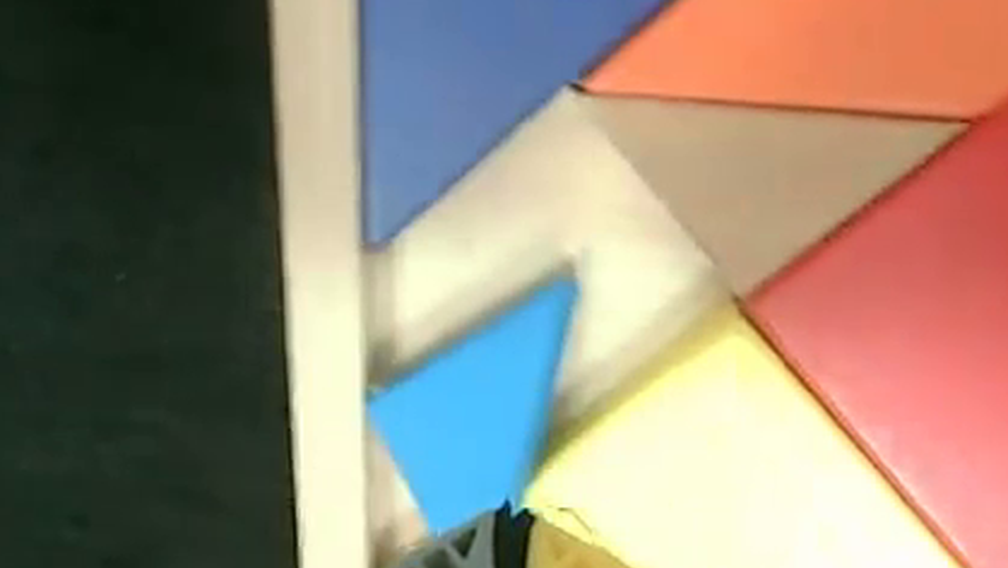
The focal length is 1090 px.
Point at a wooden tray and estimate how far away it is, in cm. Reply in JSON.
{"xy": [318, 297], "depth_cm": 15.0}
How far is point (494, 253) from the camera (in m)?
0.15
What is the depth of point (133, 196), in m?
0.15
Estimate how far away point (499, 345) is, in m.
0.15
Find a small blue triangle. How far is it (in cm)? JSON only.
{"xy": [475, 405], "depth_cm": 15.5}
